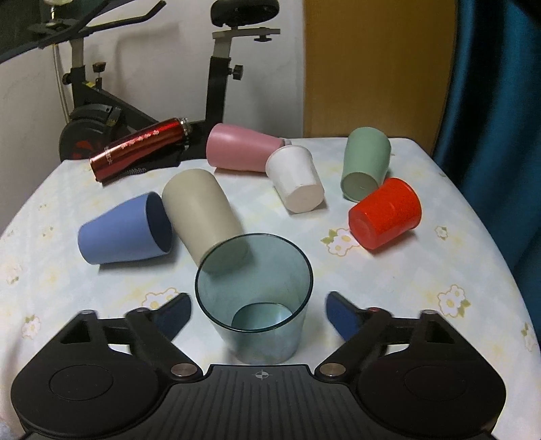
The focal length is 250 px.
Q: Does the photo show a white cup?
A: Yes
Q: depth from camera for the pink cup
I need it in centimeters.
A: 35.8 cm
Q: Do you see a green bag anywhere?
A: No
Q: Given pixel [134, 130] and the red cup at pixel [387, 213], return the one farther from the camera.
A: Pixel [134, 130]
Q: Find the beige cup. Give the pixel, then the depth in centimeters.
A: [203, 217], 24.3 cm
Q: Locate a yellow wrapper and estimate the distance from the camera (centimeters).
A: There isn't a yellow wrapper in this view.
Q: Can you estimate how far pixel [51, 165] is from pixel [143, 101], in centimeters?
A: 60.2 cm
